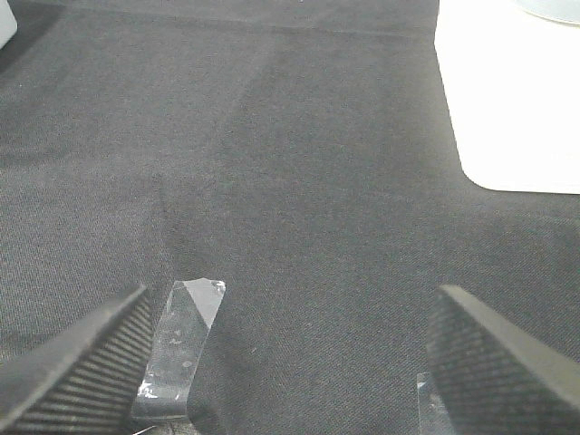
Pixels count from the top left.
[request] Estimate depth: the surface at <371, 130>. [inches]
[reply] 19.3 in or so.
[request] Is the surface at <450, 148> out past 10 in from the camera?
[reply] yes
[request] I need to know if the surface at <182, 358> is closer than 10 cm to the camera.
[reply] no
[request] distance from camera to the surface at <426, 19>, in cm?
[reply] Looks like 64.3 cm.
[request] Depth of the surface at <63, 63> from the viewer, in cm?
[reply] 56.9 cm.
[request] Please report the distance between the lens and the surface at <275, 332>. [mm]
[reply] Approximately 343 mm.
